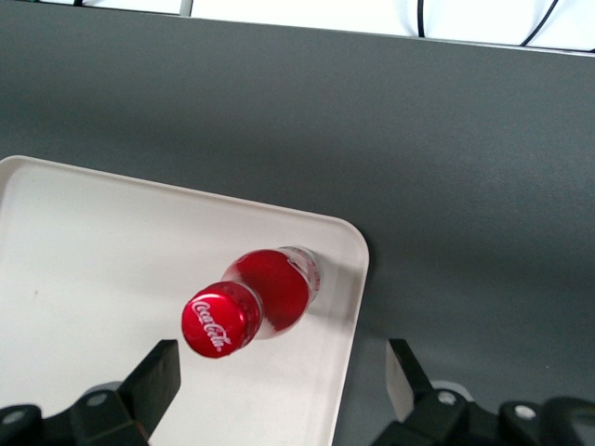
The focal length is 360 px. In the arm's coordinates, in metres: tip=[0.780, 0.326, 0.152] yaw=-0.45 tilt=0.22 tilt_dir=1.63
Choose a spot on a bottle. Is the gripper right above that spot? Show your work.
Bottle: pixel (252, 301)
Going straight down, the gripper lands at: (292, 325)
Gap right in the picture ~ -0.010 m
Gap up in the picture ~ 0.021 m
Picture right, in the arm's axes = (cos(yaw), sin(yaw)) = (cos(-0.45), sin(-0.45)) = (0.900, -0.435)
Picture up, in the arm's axes = (-sin(yaw), cos(yaw)) = (0.435, 0.900)
Move = gap right * picture right + gap up * picture up = -0.010 * (0.900, -0.435) + 0.021 * (0.435, 0.900) = (0.000, 0.023) m
Goal = tip + move = (0.780, 0.326) + (0.000, 0.023) = (0.780, 0.349) m
Distance to move = sqrt(0.000**2 + 0.023**2) = 0.023 m
Lined up (within 0.02 m)? 0.023 >= 0.02, so no
